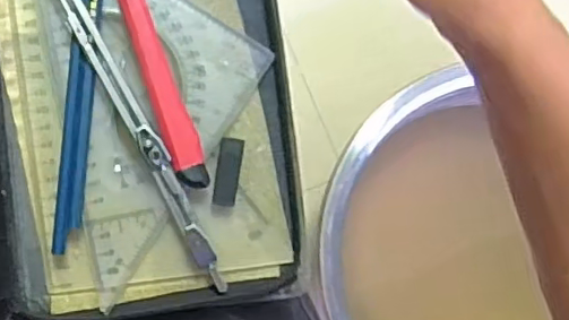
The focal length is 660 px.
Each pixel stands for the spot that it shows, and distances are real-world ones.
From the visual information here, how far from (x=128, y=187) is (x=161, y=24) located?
93mm

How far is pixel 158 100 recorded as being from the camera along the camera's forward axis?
1.156ft

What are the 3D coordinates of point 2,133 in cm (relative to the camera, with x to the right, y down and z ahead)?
(-15.5, -1.4, 34.4)

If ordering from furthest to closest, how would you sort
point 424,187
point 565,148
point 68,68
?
1. point 424,187
2. point 68,68
3. point 565,148

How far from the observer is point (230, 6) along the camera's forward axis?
37.1cm

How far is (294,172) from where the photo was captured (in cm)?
38.2

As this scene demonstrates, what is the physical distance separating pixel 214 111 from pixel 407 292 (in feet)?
1.70

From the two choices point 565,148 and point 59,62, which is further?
point 59,62

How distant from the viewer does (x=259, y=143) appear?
0.38 m

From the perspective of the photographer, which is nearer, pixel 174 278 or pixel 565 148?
pixel 565 148

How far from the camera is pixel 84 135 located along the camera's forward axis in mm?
350

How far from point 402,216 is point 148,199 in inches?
19.51

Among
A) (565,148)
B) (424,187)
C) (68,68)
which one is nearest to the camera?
(565,148)

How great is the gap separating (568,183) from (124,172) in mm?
212

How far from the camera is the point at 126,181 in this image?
361 mm

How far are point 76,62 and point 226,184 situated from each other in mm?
107

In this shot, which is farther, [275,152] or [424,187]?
[424,187]

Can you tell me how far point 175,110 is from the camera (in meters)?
0.35

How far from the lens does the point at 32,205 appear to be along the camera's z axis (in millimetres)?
355

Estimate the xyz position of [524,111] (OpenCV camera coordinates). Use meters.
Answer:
(0.103, -0.022, 0.323)

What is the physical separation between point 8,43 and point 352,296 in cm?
60.9

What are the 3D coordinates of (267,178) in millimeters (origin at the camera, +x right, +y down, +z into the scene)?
(-11, 10, 379)

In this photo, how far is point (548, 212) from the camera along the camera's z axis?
0.33 m
